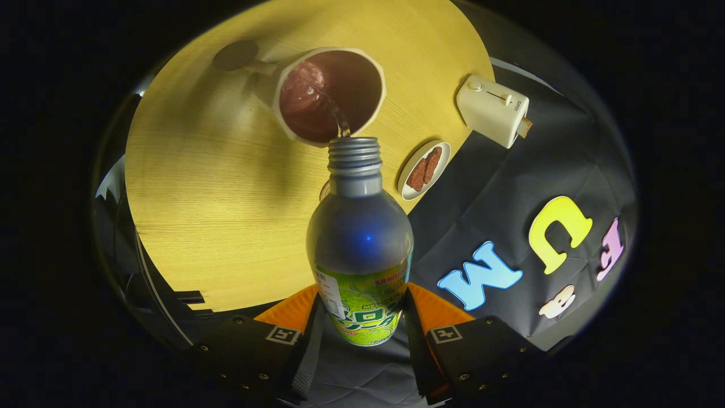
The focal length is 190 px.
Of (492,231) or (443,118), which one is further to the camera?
(492,231)

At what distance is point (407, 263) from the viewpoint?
0.335 feet

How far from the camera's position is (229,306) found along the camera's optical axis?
35.4 cm

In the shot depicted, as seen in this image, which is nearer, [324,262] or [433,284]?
[324,262]

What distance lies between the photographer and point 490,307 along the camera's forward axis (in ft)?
1.94

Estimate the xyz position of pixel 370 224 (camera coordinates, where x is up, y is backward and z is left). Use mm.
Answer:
(-7, -86, -2)

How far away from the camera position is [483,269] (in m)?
0.62

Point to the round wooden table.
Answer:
(199, 199)

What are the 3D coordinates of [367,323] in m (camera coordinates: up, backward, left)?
(-0.092, -0.109, -0.001)

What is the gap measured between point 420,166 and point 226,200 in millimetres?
430

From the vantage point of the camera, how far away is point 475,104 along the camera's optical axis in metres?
0.30

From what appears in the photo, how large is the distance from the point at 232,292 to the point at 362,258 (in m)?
0.47

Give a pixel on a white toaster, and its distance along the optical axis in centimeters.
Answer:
(492, 110), 28.0 centimeters

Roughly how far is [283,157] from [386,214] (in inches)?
8.23

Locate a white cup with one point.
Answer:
(328,93)

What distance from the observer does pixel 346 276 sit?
0.286ft

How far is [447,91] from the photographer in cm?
31.7

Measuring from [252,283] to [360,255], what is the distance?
17.57 inches

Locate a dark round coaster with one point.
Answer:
(235, 55)

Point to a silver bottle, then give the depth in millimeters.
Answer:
[359,227], 85 millimeters

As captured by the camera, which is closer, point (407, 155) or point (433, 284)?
point (407, 155)

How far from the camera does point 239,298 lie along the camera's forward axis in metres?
0.36

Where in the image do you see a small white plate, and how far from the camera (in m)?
(409, 192), 0.516 m
